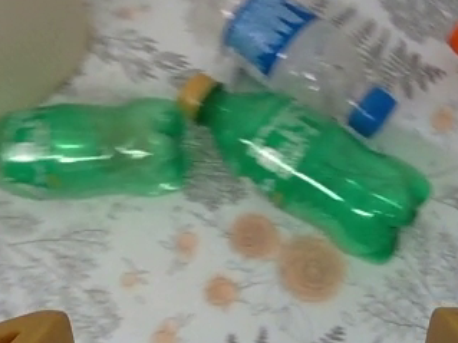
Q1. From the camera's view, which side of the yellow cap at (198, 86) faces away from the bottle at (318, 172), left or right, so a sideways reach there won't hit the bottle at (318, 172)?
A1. left

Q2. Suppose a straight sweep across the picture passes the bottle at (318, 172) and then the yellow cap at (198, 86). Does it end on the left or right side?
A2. left

